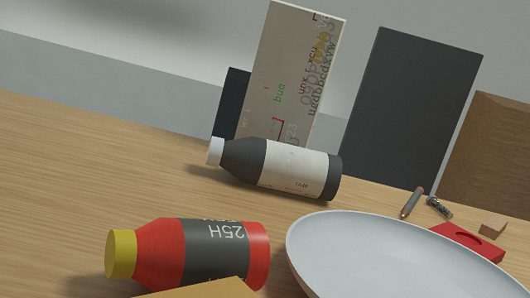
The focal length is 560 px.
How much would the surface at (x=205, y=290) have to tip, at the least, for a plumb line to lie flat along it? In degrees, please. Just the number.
90
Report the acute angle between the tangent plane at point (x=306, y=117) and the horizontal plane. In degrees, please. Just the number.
90
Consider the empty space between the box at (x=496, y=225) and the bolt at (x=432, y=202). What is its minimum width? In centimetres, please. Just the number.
3.0
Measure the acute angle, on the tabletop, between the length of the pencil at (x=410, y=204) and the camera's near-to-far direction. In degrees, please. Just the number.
20
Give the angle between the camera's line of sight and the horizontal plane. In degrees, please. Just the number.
18
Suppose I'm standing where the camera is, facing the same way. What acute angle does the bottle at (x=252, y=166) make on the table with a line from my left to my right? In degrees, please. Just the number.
4
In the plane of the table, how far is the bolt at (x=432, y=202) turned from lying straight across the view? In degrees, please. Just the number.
73
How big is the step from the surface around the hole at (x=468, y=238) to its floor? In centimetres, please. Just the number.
0.4
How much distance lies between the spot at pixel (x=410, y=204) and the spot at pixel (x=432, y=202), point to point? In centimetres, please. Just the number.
5.1
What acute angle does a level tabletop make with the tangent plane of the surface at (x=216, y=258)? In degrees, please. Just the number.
62
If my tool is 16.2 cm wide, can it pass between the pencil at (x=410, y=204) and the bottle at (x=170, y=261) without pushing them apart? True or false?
True
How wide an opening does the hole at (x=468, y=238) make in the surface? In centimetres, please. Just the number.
2.7
